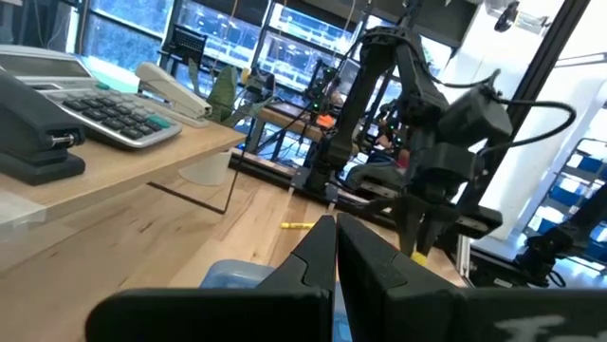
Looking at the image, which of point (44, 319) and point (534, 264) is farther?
point (534, 264)

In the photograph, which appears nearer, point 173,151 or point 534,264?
point 173,151

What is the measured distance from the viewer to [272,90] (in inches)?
139.16

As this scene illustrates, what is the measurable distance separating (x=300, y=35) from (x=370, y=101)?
321.0 centimetres

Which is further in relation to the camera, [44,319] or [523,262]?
[523,262]

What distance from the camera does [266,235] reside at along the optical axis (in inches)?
21.01

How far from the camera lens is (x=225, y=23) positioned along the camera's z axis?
3.535m

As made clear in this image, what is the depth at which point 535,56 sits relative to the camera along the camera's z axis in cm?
66.4

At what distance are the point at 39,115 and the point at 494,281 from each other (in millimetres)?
927

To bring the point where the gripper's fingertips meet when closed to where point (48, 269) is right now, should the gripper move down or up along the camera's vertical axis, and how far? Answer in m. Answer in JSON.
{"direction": "down", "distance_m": 0.077}

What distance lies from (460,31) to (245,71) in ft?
8.756

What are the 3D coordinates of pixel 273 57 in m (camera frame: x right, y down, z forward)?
(-0.388, -1.377, 3.631)

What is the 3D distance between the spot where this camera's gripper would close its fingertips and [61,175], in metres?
0.190

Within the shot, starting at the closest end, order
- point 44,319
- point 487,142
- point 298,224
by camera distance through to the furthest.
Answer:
point 44,319 < point 487,142 < point 298,224

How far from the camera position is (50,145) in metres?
0.186

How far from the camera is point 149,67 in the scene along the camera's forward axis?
43.6 centimetres

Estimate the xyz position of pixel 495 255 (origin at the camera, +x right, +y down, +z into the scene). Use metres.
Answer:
(0.505, 0.216, 0.813)

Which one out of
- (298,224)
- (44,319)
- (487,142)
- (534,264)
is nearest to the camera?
(44,319)

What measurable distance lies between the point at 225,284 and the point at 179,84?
0.949 feet

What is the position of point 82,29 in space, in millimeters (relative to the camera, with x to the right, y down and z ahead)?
(-2681, -1726, 3646)

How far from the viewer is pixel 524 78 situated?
670 millimetres

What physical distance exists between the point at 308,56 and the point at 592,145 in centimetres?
326.0

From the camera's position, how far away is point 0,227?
0.484 feet

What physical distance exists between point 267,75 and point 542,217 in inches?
140.83

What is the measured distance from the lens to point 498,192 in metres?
3.627

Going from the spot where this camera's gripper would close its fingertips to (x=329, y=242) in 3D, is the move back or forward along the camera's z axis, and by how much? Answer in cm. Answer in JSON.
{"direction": "back", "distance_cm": 2.9}

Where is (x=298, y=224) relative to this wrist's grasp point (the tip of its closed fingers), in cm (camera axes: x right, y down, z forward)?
(-2.6, 8.2, 50.4)
